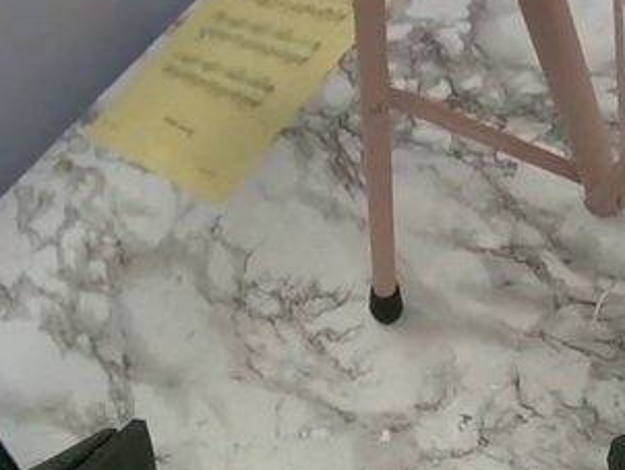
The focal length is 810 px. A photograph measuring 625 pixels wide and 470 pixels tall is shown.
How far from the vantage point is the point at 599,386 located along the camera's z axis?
0.392m

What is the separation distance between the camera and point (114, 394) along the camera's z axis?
55.9 cm

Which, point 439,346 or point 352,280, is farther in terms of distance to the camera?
point 352,280

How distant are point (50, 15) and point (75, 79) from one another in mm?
61

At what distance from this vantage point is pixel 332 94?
632 millimetres

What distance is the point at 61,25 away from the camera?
2.632 feet

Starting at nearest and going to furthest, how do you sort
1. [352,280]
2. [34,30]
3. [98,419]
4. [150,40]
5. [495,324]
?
[495,324]
[352,280]
[98,419]
[34,30]
[150,40]

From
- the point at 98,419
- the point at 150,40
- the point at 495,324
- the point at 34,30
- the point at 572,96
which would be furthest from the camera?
the point at 150,40

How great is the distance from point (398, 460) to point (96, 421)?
229 mm

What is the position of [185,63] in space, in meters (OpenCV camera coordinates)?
(-0.109, -0.148, 0.756)

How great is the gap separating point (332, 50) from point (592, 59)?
8.54 inches

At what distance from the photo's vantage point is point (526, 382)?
0.413m

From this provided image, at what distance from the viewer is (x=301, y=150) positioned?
61.2cm

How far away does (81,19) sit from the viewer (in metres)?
0.810

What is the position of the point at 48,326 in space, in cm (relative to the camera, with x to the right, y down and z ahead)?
(-19.7, 7.0, 63.6)

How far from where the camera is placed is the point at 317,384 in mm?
480

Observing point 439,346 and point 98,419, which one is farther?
point 98,419

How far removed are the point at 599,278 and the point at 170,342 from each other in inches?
11.35

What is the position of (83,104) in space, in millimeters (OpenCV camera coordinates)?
(-218, -123, 840)

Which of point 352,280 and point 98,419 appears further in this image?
point 98,419

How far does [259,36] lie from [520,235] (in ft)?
1.128

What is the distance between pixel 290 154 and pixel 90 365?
208 mm

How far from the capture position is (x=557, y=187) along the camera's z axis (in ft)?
1.568
